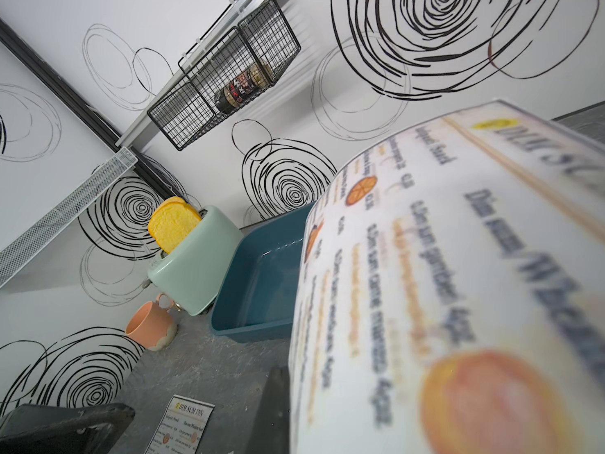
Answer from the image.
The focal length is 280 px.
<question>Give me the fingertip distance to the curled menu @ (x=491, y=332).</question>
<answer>6.5 centimeters</answer>
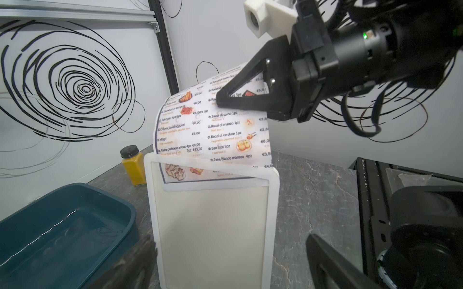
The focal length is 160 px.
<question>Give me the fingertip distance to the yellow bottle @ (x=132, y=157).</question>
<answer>42.6 centimeters</answer>
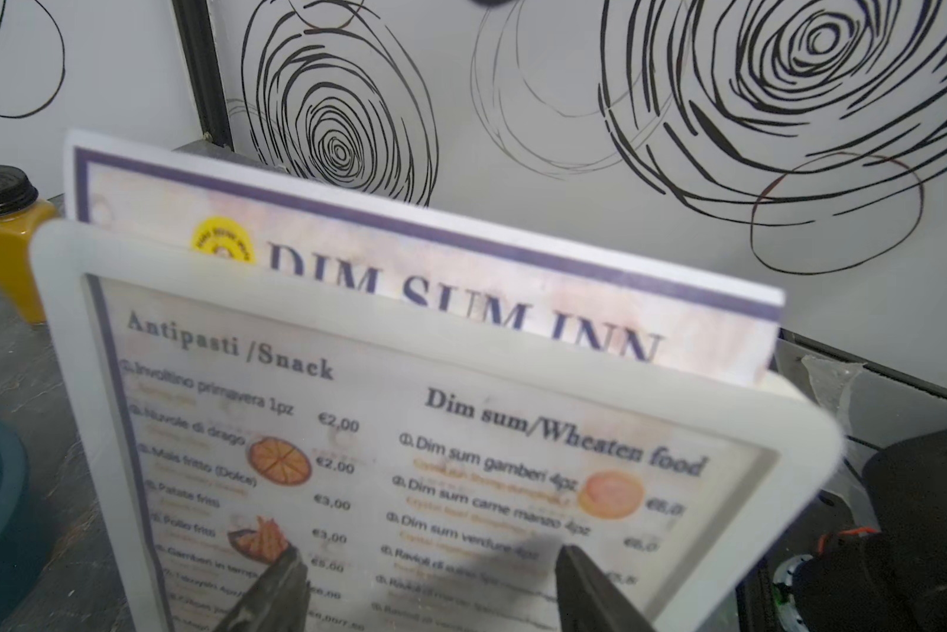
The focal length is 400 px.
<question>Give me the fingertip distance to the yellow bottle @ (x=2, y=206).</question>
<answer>35.2 centimeters</answer>
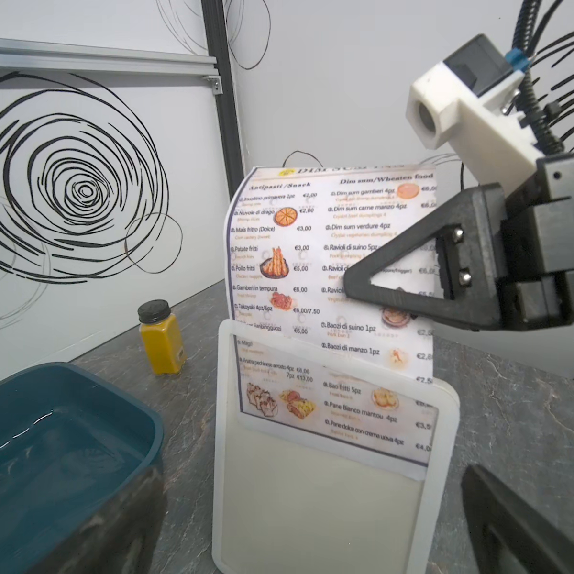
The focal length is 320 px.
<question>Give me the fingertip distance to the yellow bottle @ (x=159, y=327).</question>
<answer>42.9 centimeters</answer>
